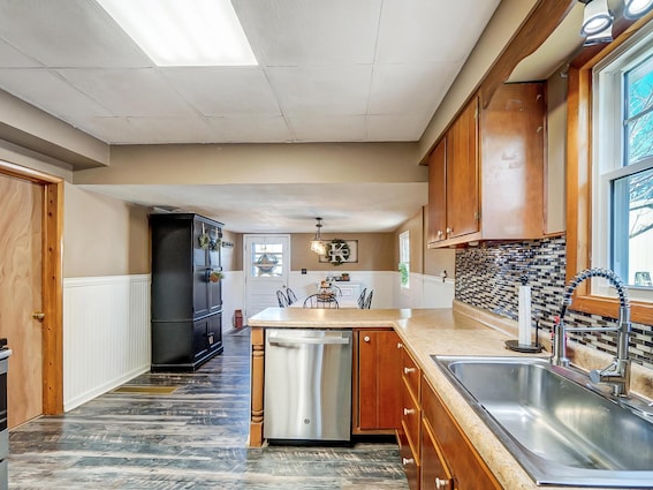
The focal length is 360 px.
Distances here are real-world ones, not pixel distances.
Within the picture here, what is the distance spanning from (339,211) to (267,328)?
2.51m

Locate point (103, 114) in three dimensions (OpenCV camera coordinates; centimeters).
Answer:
(-153, -89, 254)

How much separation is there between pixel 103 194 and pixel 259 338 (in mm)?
2350

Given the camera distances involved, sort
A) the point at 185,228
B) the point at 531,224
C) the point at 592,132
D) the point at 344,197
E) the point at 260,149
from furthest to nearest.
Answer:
the point at 185,228 → the point at 344,197 → the point at 260,149 → the point at 531,224 → the point at 592,132

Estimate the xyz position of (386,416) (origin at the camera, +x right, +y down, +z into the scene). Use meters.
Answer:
(0.43, 1.21, 2.51)

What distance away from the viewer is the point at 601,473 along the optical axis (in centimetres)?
70

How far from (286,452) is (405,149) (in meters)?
2.47

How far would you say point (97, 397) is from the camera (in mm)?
3525

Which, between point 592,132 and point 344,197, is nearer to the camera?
point 592,132

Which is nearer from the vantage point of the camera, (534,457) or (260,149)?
(534,457)

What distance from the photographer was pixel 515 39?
52.7 inches

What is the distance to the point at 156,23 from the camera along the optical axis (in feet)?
5.29

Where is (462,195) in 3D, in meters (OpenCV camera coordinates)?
(0.76, -0.28, 1.98)

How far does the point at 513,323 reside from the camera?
1941 mm

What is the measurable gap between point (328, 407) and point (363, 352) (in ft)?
1.50

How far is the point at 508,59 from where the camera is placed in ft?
4.69

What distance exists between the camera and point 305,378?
2.53 m

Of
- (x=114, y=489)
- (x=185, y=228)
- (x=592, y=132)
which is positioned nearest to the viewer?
(x=592, y=132)

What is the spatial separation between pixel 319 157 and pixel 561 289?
2.06 metres

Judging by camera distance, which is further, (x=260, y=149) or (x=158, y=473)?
(x=260, y=149)

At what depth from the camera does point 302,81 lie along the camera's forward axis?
2.03 m

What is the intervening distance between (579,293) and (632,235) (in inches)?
11.4

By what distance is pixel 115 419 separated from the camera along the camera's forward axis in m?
3.06
